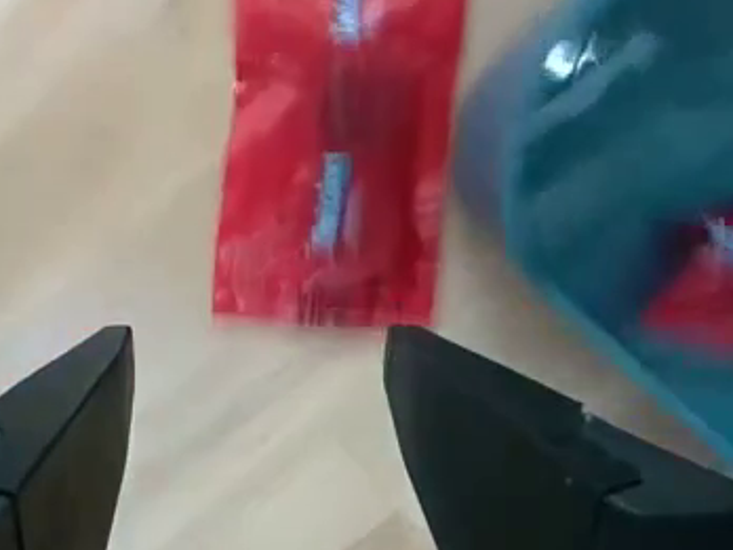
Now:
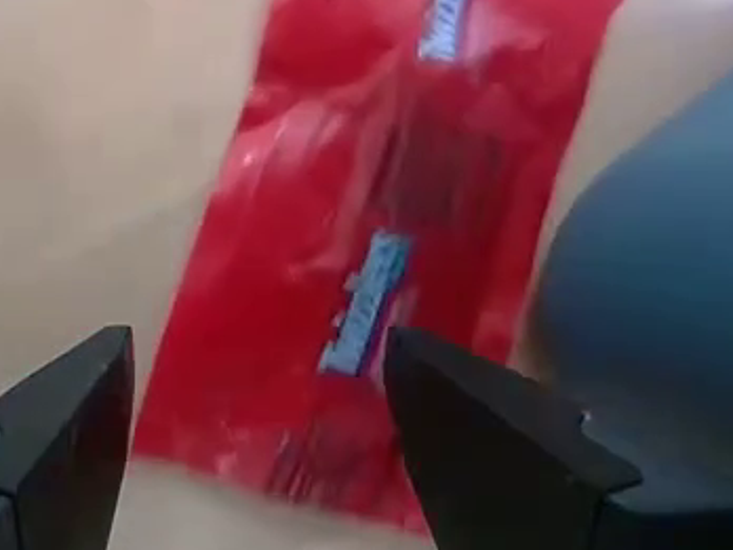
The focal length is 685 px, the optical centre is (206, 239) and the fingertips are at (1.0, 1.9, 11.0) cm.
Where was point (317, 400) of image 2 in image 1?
[315, 262]
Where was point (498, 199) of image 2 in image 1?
[410, 111]
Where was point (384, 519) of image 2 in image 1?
[378, 326]
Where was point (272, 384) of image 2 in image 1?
[286, 257]
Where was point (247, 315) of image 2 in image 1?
[261, 220]
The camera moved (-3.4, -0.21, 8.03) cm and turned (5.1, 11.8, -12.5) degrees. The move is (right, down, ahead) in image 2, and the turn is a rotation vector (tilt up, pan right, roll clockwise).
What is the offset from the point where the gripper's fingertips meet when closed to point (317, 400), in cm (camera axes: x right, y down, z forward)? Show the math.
Match in image 1: (315, 262)
Lens distortion: small
Without the rotation = (315, 262) rotated by (-5.1, -11.8, 12.5) degrees = (160, 330)
Parallax in x = 160 - 317 = -157 px
Pixels from centre = 160 - 206 = -46 px
Depth = (focal length * move right - pixels from centre * move ahead) / parallax = (685 * (-3.4) - (-46) * 8.03) / (-157) = (-2329 - (-369.38)) / (-157) = -1959.62 / (-157) = 12.5 cm
Right of the camera = (x - centre x) * depth / focal length = (317 - 206) * 12.5 / 685 = 2.0 cm
Down from the camera = (y - centre y) * depth / focal length = (400 - 239) * 12.5 / 685 = 2.9 cm
Offset = (right, down, depth) - fingertips = (2.0, 2.9, 12.5) - (1.0, 1.9, 11.0) = (1.0, 1.0, 1.5) cm
Between the fingers? maybe
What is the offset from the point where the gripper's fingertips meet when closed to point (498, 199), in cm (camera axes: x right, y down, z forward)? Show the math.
Match in image 1: (410, 111)
Lens distortion: small
Without the rotation = (410, 111) rotated by (-5.1, -11.8, 12.5) degrees = (278, 207)
Parallax in x = 278 - 498 = -220 px
Pixels from centre = 278 - 206 = 72 px
Depth = (focal length * move right - pixels from centre * move ahead) / parallax = (685 * (-3.4) - 72 * 8.03) / (-220) = (-2329 - 578.16) / (-220) = -2907.16 / (-220) = 13.2 cm
Right of the camera = (x - centre x) * depth / focal length = (498 - 206) * 13.2 / 685 = 5.6 cm
Down from the camera = (y - centre y) * depth / focal length = (199 - 239) * 13.2 / 685 = -0.8 cm
Offset = (right, down, depth) - fingertips = (5.6, -0.8, 13.2) - (1.0, 1.9, 11.0) = (4.6, -2.7, 2.2) cm
Between the fingers? no
